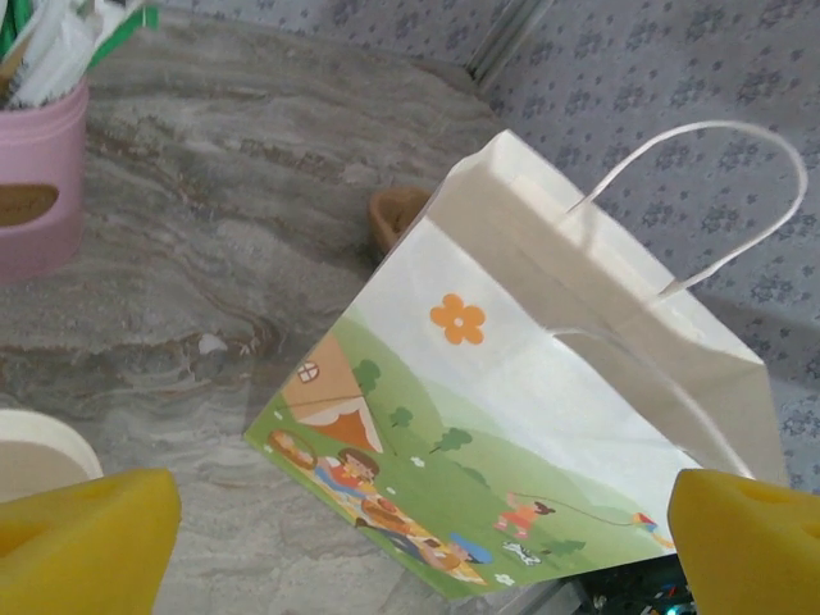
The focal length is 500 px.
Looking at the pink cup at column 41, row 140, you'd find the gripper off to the right in this shot.
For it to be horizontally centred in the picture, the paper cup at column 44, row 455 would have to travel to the right.
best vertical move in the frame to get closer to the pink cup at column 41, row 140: up
